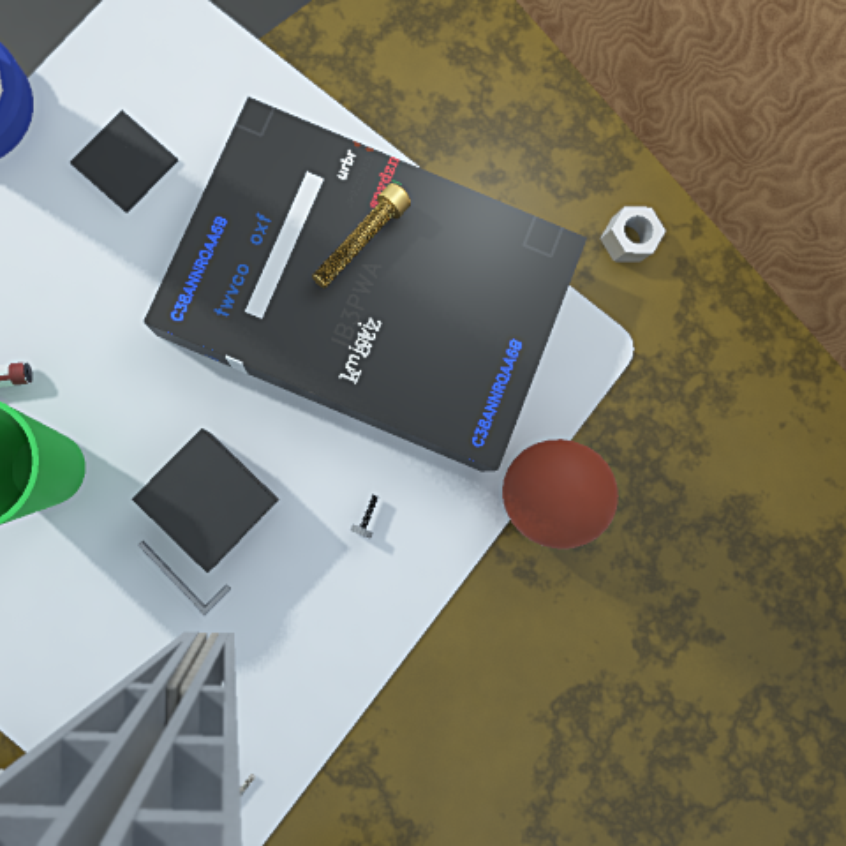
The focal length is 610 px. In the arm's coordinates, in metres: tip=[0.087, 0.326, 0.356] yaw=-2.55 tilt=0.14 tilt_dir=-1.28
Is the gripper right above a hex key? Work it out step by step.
Hex key: at (182, 586)
Going straight down, the gripper lands at: (275, 540)
Gap right in the image ≈ -0.058 m
Gap up in the image ≈ -0.030 m
Image right, in the arm's axes = (cos(yaw), sin(yaw)) = (cos(-2.55), sin(-2.55)) = (-0.830, -0.558)
Image up, in the arm's axes = (-sin(yaw), cos(yaw)) = (0.558, -0.830)
Move = gap right · image right + gap up · image up = -0.058 · (-0.830, -0.558) + (-0.030) · (0.558, -0.830) = (0.031, 0.057) m
Target = tip + move = (0.087, 0.326) + (0.031, 0.057) = (0.118, 0.383) m
Distance to move = √(0.031² + 0.057²) = 0.065 m
Lined up (within 0.02 m)? 0.065 ≥ 0.02, so no
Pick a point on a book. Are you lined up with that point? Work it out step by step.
Book: at (393, 312)
Going straight down, the gripper lands at: (275, 540)
Gap right in the image ≈ 0.069 m
Gap up in the image ≈ 0.145 m
Image right, in the arm's axes = (cos(yaw), sin(yaw)) = (cos(-2.55), sin(-2.55)) = (-0.830, -0.558)
Image up, in the arm's axes = (-sin(yaw), cos(yaw)) = (0.558, -0.830)
Move = gap right · image right + gap up · image up = 0.069 · (-0.830, -0.558) + 0.145 · (0.558, -0.830) = (0.024, -0.159) m
Target = tip + move = (0.087, 0.326) + (0.024, -0.159) = (0.111, 0.167) m
Distance to move = √(0.024² + (-0.159)²) = 0.161 m
Lined up (within 0.02 m)? 0.161 ≥ 0.02, so no
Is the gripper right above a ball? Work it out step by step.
Ball: at (559, 494)
Going straight down, the gripper lands at: (275, 540)
Gap right in the image ≈ 0.161 m
Gap up in the image ≈ 0.037 m
Image right, in the arm's axes = (cos(yaw), sin(yaw)) = (cos(-2.55), sin(-2.55)) = (-0.830, -0.558)
Image up, in the arm's axes = (-sin(yaw), cos(yaw)) = (0.558, -0.830)
Move = gap right · image right + gap up · image up = 0.161 · (-0.830, -0.558) + 0.037 · (0.558, -0.830) = (-0.113, -0.121) m
Target = tip + move = (0.087, 0.326) + (-0.113, -0.121) = (-0.026, 0.205) m
Distance to move = √((-0.113)² + (-0.121)²) = 0.166 m
Lined up (within 0.02 m)? 0.166 ≥ 0.02, so no
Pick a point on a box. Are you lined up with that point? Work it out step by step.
Box: at (205, 499)
Going straight down, the gripper lands at: (275, 540)
Gap right in the image ≈ -0.041 m
Gap up in the image ≈ 0.026 m
Image right, in the arm's axes = (cos(yaw), sin(yaw)) = (cos(-2.55), sin(-2.55)) = (-0.830, -0.558)
Image up, in the arm's axes = (-sin(yaw), cos(yaw)) = (0.558, -0.830)
Move = gap right · image right + gap up · image up = -0.041 · (-0.830, -0.558) + 0.026 · (0.558, -0.830) = (0.049, 0.001) m
Target = tip + move = (0.087, 0.326) + (0.049, 0.001) = (0.136, 0.327) m
Distance to move = √(0.049² + 0.001²) = 0.049 m
Lined up (within 0.02 m)? 0.049 ≥ 0.02, so no
